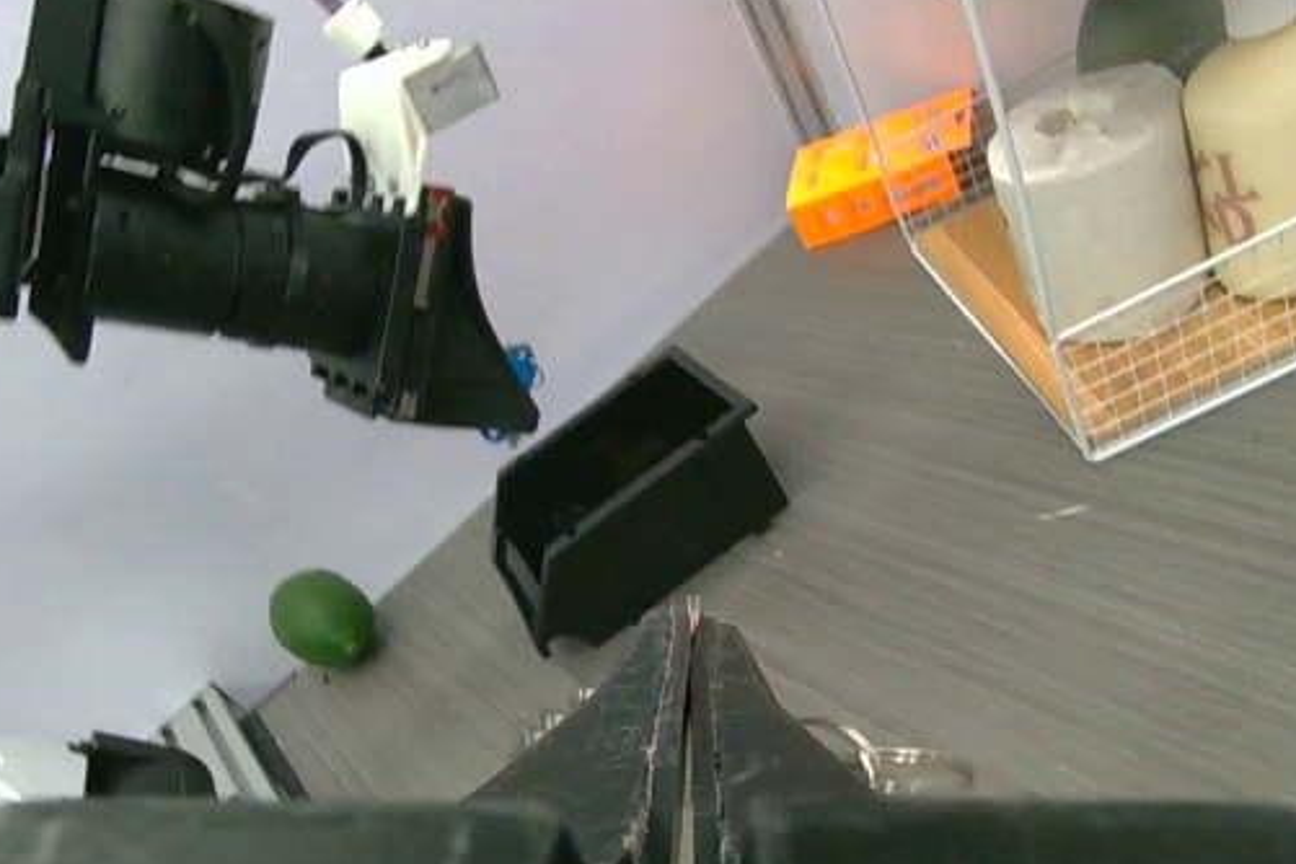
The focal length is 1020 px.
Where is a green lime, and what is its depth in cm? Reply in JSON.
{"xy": [322, 614], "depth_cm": 67.7}
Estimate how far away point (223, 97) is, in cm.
34.4
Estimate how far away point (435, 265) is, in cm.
41.4
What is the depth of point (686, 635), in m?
0.138
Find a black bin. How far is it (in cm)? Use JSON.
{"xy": [655, 482], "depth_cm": 55.3}
